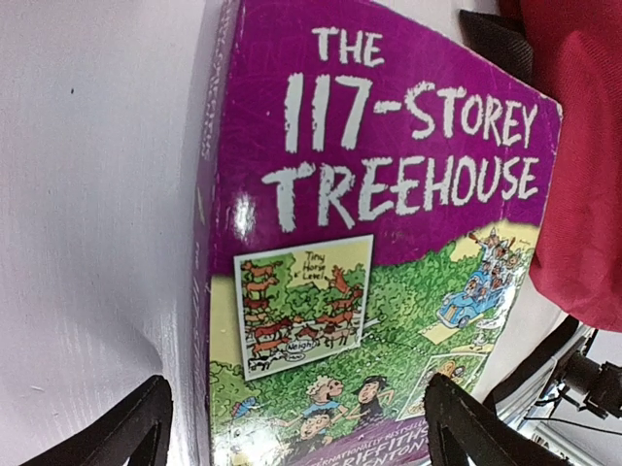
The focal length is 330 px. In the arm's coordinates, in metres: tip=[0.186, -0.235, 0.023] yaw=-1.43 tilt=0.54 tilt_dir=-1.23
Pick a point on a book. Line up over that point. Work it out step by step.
Book: at (376, 165)
Where the gripper would land: (298, 387)
Gap right in the picture ≈ 0.023 m
Gap up in the picture ≈ 0.067 m
Picture right, in the arm's axes = (cos(yaw), sin(yaw)) = (cos(-1.43), sin(-1.43)) = (0.140, -0.990)
Picture up, in the arm's axes = (-sin(yaw), cos(yaw)) = (0.990, 0.140)
Move = gap right × picture right + gap up × picture up = 0.023 × (0.140, -0.990) + 0.067 × (0.990, 0.140) = (0.070, -0.013) m
Target = tip + move = (0.186, -0.235) + (0.070, -0.013) = (0.256, -0.248) m
Length of the move = √(0.070² + (-0.013)²) = 0.071 m
Lined up before moving (within 0.02 m)? 0.071 ≥ 0.02, so no
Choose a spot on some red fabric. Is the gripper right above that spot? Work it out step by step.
Red fabric: at (581, 262)
Where the gripper would land: (298, 387)
Gap right in the picture ≈ 0.172 m
Gap up in the picture ≈ 0.011 m
Picture right, in the arm's axes = (cos(yaw), sin(yaw)) = (cos(-1.43), sin(-1.43)) = (0.140, -0.990)
Picture up, in the arm's axes = (-sin(yaw), cos(yaw)) = (0.990, 0.140)
Move = gap right × picture right + gap up × picture up = 0.172 × (0.140, -0.990) + 0.011 × (0.990, 0.140) = (0.035, -0.169) m
Target = tip + move = (0.186, -0.235) + (0.035, -0.169) = (0.221, -0.404) m
Length of the move = √(0.035² + (-0.169)²) = 0.173 m
Lined up (within 0.02 m)? 0.173 ≥ 0.02, so no
